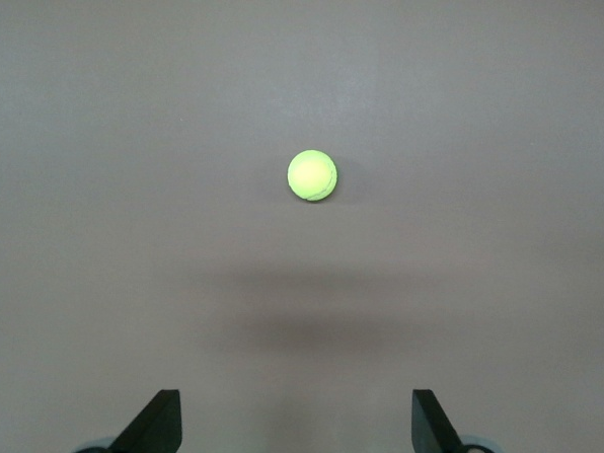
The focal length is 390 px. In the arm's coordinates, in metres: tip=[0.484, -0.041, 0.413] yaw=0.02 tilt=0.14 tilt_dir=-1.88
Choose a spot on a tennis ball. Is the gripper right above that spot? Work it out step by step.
Tennis ball: pixel (311, 171)
Spot straight below the gripper: (327, 227)
Error right in the image ≈ -0.017 m
Error up in the image ≈ 0.082 m
Image right, in the arm's axes = (cos(yaw), sin(yaw)) = (cos(0.02), sin(0.02)) = (1.000, 0.020)
Image up, in the arm's axes = (-sin(yaw), cos(yaw)) = (-0.020, 1.000)
Move = error right × image right + error up × image up = -0.017 × (1.000, 0.020) + 0.082 × (-0.020, 1.000) = (-0.019, 0.082) m
Target = tip + move = (0.484, -0.041) + (-0.019, 0.082) = (0.465, 0.041) m
Length of the move = √((-0.019)² + 0.082²) = 0.084 m
Lined up (within 0.02 m)? 0.084 ≥ 0.02, so no
